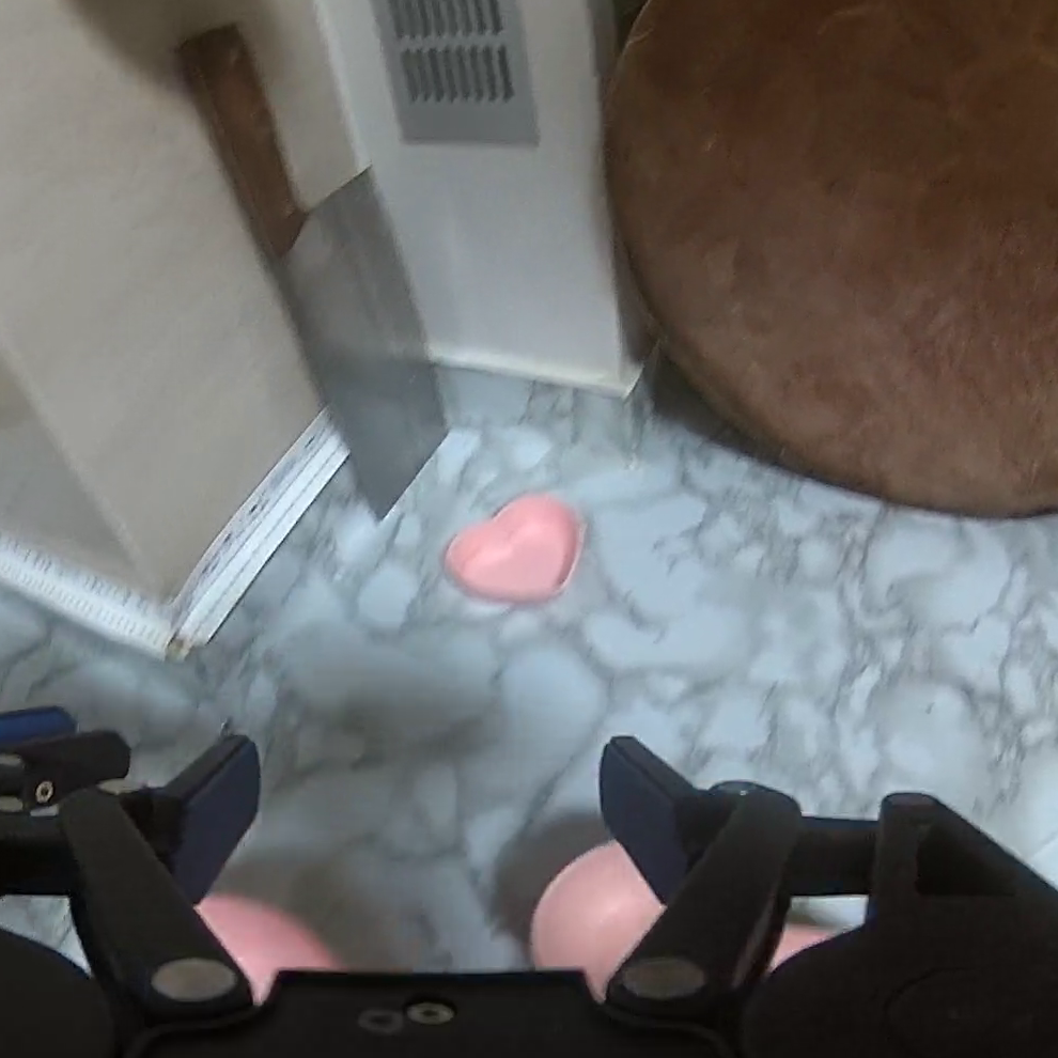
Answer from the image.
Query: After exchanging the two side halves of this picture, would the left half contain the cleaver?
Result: no
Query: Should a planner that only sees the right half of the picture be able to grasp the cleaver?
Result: no
